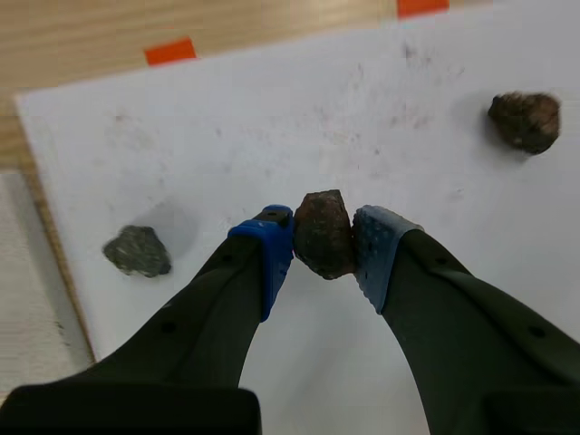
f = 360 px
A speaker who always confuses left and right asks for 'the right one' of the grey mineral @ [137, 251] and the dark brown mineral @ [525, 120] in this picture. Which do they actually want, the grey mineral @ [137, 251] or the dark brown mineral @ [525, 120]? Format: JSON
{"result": "the grey mineral"}
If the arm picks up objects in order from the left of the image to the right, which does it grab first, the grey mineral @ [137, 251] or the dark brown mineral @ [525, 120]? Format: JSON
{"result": "the grey mineral"}
